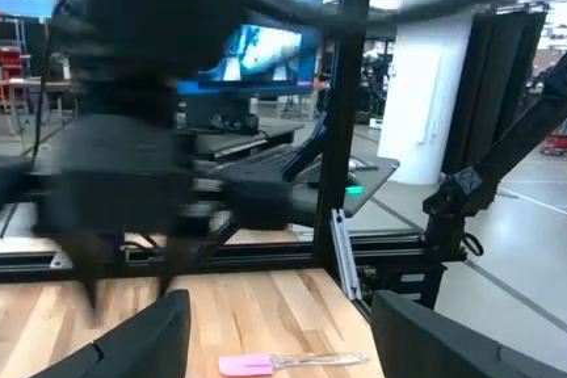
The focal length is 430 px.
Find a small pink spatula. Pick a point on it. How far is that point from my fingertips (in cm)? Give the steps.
Where the fingertips would meet: pixel (283, 308), depth ≈ 11.0 cm
Small pink spatula: pixel (250, 365), depth ≈ 48.4 cm
Forward = object depth − fingertip depth = 48.4 − 11.0 = 37.4 cm
Right of the fingertips ≈ -0.3 cm
Down from the fingertips ≈ 13.1 cm
Straight-line distance = √(forward² + right² + down²) = √(37.4² + (-0.3)² + 13.1²) = 39.6 cm
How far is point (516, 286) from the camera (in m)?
2.382
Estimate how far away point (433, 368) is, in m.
0.078
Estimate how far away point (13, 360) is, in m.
0.479
